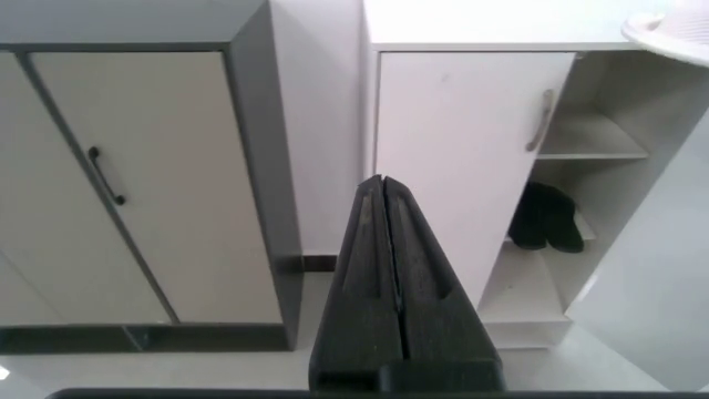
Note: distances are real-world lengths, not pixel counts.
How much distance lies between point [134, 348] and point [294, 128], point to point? 69.6 centimetres
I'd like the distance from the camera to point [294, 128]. 80.9 centimetres
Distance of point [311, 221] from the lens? 99.9 centimetres
